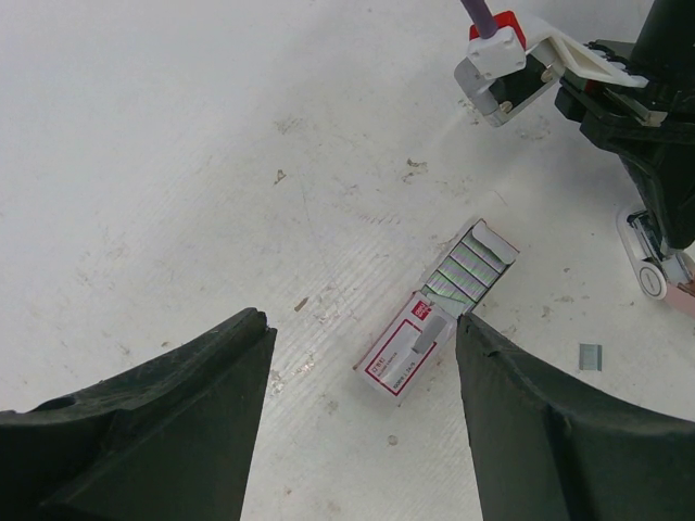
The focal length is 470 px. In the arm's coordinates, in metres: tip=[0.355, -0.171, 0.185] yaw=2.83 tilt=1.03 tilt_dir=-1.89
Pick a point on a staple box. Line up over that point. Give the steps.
Staple box: pixel (409, 345)
Spot straight below the gripper: (370, 327)
Error right in the image ≈ 0.026 m
Error up in the image ≈ -0.012 m
Image right, in the arm's axes = (cos(yaw), sin(yaw)) = (cos(2.83), sin(2.83)) = (-0.952, 0.307)
Image up, in the arm's axes = (-sin(yaw), cos(yaw)) = (-0.307, -0.952)
Move = error right * image right + error up * image up = 0.026 * (-0.952, 0.307) + (-0.012) * (-0.307, -0.952) = (-0.021, 0.019) m
New position = tip + move = (0.355, -0.171) + (-0.021, 0.019) = (0.334, -0.152) m
Distance to move = sqrt((-0.021)^2 + 0.019^2) = 0.028 m
Lined up before the move (within 0.02 m)? 0.028 >= 0.02, so no
